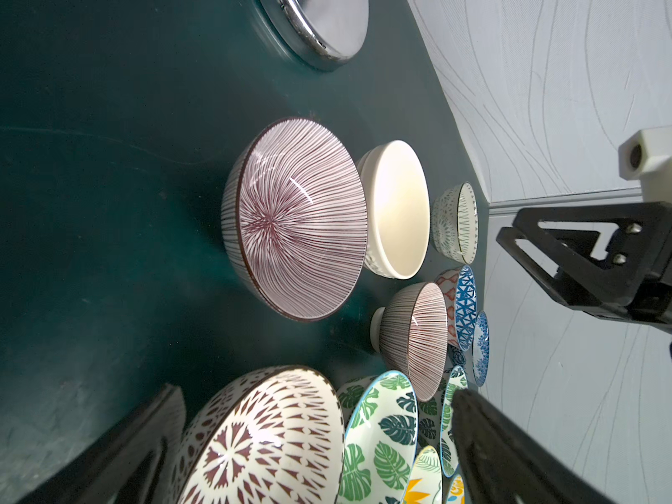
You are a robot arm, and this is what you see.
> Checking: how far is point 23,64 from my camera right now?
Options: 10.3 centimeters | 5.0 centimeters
10.3 centimeters
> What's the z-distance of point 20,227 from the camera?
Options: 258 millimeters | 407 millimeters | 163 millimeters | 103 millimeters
103 millimeters
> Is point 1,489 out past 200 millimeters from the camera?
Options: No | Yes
No
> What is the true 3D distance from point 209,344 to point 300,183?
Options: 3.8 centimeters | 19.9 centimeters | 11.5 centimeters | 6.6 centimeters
11.5 centimeters
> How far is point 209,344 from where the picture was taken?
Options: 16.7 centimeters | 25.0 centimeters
16.7 centimeters
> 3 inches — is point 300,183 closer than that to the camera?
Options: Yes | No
No
